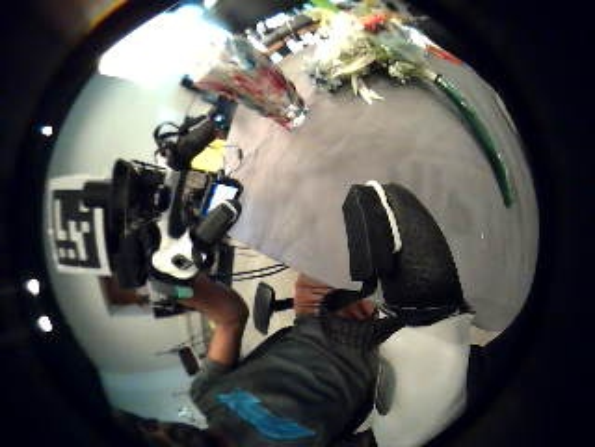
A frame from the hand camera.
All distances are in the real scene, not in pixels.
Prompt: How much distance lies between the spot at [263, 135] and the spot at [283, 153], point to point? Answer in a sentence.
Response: I get 154 mm.

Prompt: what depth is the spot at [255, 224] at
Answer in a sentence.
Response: It's roughly 370 mm from the lens.

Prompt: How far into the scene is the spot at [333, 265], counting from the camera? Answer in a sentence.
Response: The spot at [333, 265] sits about 219 mm away.

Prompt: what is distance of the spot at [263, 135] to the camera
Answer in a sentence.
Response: It's 399 mm away.

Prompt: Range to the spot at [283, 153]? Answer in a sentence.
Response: I'd estimate 326 mm.

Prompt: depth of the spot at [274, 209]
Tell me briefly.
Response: About 329 mm.

